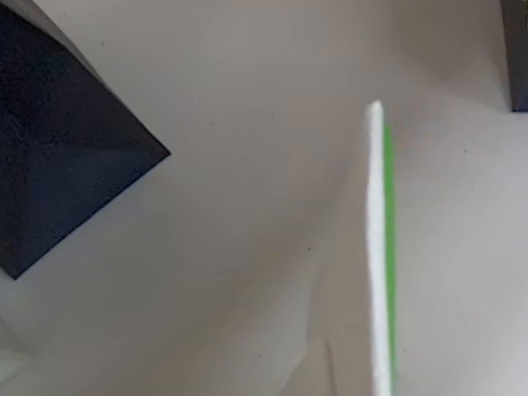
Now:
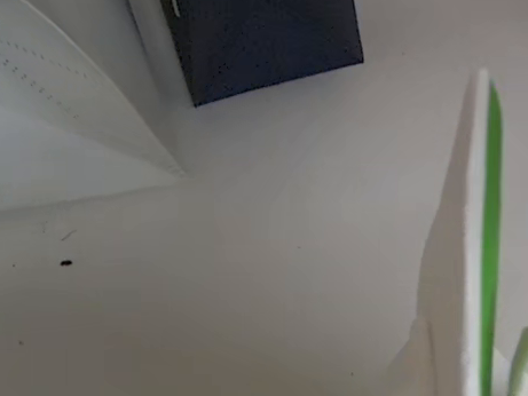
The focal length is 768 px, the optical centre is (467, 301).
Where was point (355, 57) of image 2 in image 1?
[159, 153]
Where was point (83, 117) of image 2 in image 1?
out of view
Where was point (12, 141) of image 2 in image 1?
out of view
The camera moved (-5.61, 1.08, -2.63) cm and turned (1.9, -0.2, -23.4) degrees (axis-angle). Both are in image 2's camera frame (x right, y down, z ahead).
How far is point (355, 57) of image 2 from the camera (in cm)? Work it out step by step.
Same point in image 1: (159, 153)
Lens distortion: small, but non-square pixels can throw off triangulation
Estimated depth ≈ 43.2 cm
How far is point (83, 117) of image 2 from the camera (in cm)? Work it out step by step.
Same point in image 1: out of view, so can't triangulate
Estimated depth ≈ 33.5 cm
